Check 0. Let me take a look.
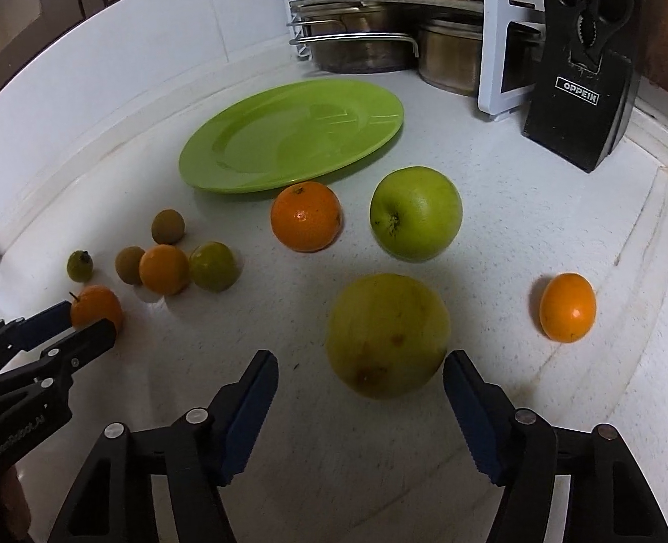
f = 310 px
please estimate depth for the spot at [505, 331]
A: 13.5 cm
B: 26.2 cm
A
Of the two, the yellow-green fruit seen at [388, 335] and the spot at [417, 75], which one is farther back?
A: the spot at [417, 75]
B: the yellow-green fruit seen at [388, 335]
A
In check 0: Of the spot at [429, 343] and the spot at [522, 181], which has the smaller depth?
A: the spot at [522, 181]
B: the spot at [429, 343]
B
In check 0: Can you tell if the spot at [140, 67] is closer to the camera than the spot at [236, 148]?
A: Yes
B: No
B
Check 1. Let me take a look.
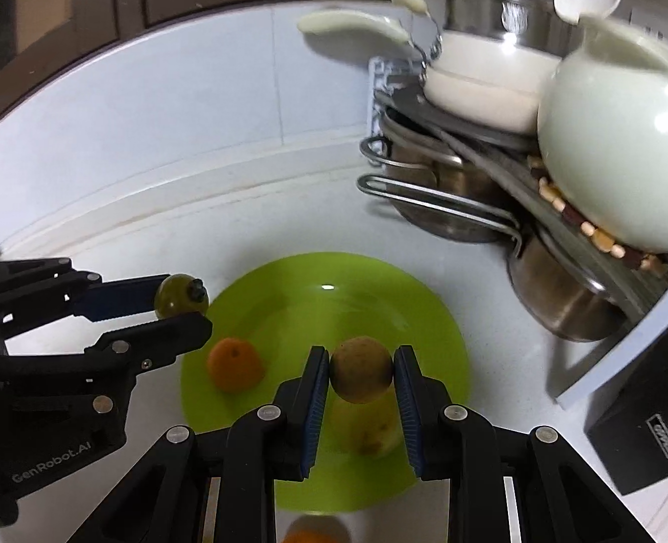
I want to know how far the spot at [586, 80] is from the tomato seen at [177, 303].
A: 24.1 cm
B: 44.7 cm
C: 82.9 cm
A
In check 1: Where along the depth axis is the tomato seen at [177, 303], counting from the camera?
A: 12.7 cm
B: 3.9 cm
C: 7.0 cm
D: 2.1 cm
A
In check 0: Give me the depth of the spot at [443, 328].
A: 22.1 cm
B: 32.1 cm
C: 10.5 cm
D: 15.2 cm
C
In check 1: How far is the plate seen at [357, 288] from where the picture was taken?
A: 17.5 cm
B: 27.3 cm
B
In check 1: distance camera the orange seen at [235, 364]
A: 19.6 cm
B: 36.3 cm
A
